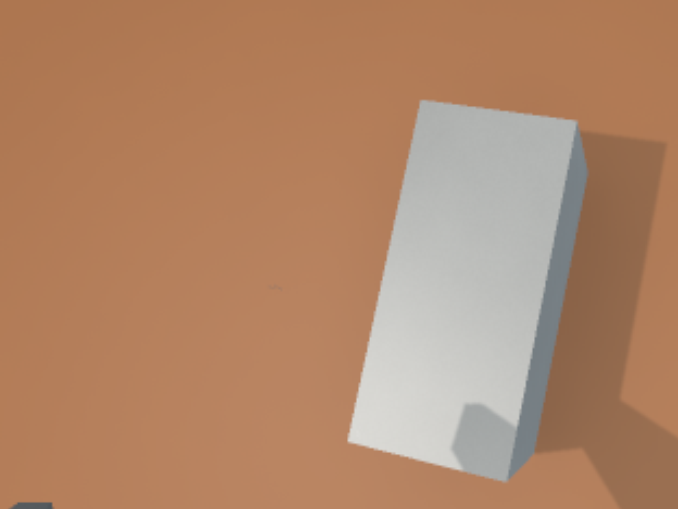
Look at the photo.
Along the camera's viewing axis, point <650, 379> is 20.0 centimeters out.
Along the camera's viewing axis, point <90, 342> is 26.7 centimeters out.
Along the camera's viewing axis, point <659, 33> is 21.1 centimeters out.
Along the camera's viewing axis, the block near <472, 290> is 17.1 centimeters out.
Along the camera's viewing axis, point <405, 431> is 17.3 centimeters out.
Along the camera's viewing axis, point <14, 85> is 29.3 centimeters out.
